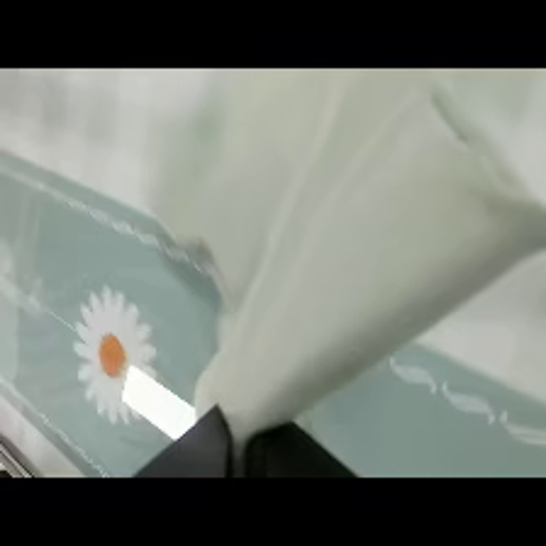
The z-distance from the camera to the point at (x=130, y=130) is fifty centimetres.
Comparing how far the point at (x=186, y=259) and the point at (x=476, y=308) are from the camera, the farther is the point at (x=186, y=259).
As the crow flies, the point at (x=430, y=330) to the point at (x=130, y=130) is thirty-two centimetres.
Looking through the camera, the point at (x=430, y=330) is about thirty-three centimetres away.
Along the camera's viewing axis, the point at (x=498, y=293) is thirty-one centimetres out.
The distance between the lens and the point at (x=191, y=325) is forty-seven centimetres.
